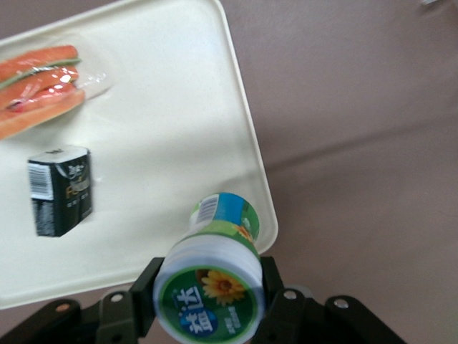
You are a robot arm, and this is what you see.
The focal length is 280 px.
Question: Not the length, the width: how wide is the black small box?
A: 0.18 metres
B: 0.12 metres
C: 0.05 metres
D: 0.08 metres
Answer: C

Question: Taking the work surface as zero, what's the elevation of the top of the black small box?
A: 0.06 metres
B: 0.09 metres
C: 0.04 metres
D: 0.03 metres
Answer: A

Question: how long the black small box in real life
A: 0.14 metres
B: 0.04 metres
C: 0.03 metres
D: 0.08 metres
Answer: D

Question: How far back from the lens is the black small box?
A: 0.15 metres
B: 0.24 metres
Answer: B

